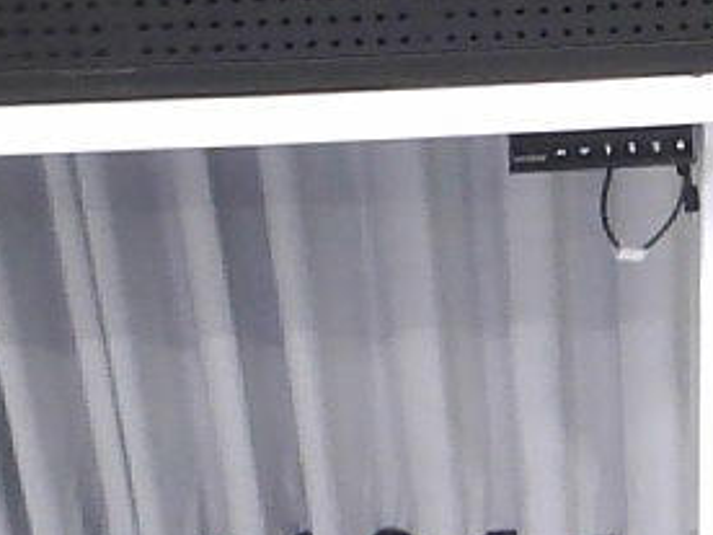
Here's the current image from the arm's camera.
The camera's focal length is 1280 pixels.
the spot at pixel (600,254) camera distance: 64 in
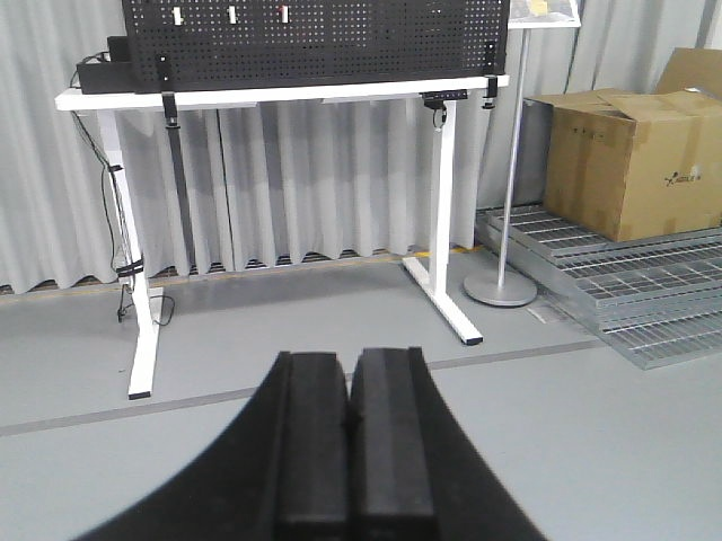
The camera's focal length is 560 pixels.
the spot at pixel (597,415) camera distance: 58 in
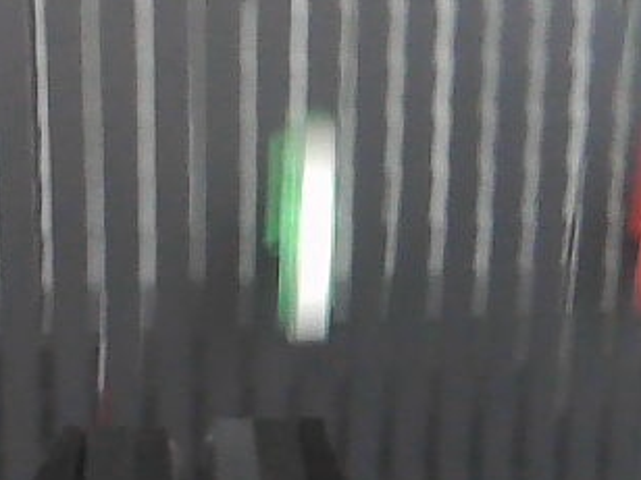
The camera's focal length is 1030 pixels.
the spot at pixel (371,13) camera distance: 13 in
